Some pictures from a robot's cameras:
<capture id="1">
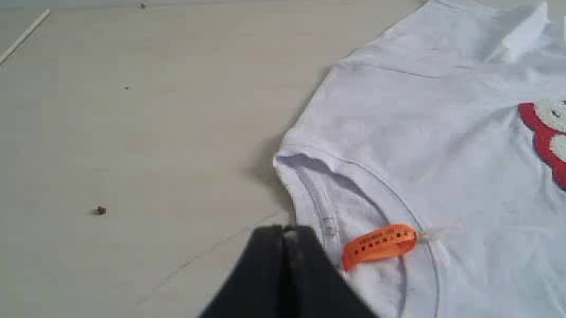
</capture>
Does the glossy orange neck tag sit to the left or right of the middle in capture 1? Right.
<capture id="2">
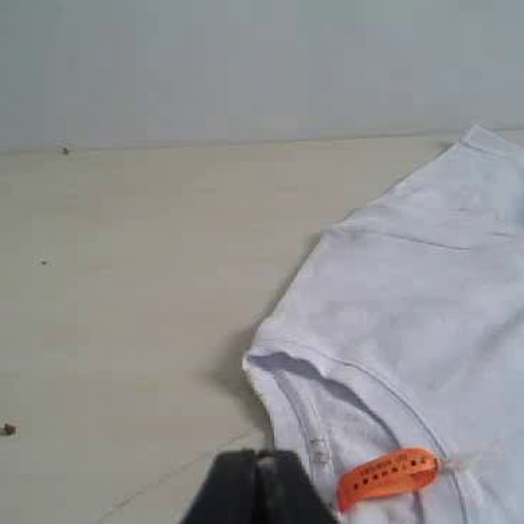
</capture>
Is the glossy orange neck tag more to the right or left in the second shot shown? Right.
